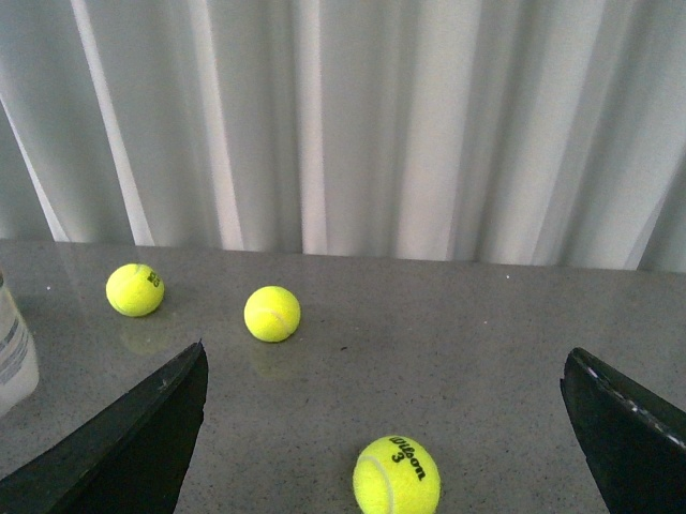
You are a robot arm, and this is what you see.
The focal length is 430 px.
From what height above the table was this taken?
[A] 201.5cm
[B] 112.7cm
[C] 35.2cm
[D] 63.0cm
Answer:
C
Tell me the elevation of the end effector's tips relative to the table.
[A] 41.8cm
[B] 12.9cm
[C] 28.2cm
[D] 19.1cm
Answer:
C
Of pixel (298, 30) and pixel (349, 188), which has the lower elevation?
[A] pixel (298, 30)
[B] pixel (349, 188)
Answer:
B
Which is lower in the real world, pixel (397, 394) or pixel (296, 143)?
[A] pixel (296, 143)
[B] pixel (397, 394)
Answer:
B
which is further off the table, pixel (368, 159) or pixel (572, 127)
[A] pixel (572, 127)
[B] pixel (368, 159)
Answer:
A
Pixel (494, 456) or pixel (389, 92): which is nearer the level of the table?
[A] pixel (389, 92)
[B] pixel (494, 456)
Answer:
B
